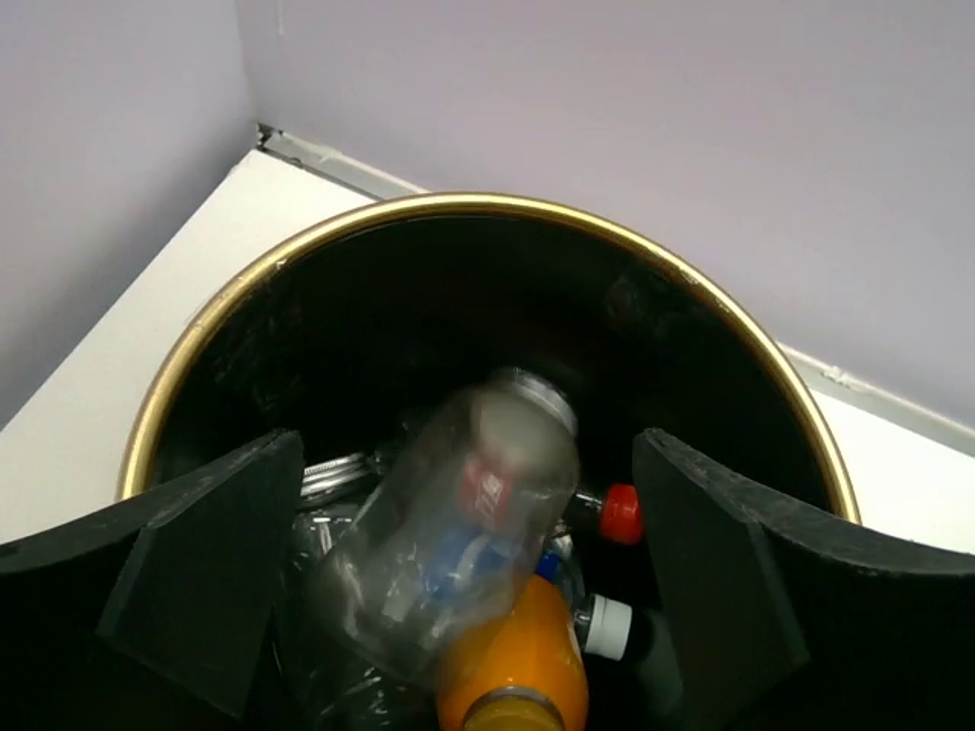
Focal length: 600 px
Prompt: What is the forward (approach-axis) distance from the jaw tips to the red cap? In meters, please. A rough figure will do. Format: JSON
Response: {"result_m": 0.05}

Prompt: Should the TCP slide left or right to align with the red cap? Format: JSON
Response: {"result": "right"}

